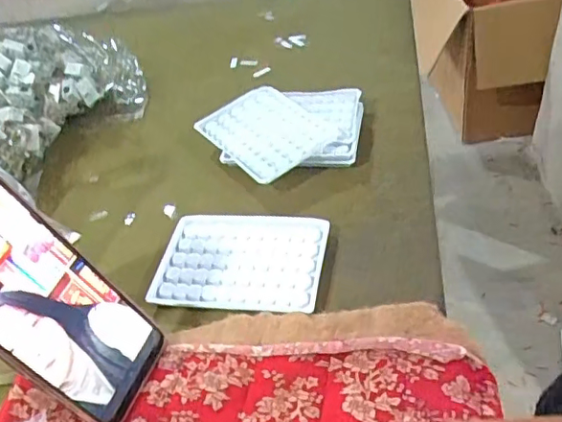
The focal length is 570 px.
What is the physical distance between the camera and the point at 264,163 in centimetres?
52.9

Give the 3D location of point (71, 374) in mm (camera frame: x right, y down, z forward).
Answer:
(-127, 99, 344)

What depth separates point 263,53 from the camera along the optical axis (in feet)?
3.55

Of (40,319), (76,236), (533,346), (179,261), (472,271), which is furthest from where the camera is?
(472,271)

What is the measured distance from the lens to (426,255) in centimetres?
44.7

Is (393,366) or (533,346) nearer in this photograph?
(393,366)

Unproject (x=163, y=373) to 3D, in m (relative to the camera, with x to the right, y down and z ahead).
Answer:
(-0.080, 0.110, 0.385)

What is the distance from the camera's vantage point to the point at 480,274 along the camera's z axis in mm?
1387

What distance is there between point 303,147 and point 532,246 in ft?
3.67

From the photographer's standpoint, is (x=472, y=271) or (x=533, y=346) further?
(x=472, y=271)

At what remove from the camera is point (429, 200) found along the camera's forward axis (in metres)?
0.49

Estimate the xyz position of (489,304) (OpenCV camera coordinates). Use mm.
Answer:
(488, 218, 1323)

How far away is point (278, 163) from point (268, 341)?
0.640 feet

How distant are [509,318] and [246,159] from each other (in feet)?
3.25

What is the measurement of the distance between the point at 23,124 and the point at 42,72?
0.266 feet

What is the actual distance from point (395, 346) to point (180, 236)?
212 millimetres

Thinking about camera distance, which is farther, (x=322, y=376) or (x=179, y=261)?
(x=179, y=261)

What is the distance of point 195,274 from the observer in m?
0.45

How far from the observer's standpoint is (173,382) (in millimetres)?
379

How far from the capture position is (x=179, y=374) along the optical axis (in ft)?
1.25

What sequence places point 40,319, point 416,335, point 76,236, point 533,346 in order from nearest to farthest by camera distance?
1. point 40,319
2. point 416,335
3. point 76,236
4. point 533,346

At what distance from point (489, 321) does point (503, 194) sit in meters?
0.45

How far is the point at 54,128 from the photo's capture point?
0.62m
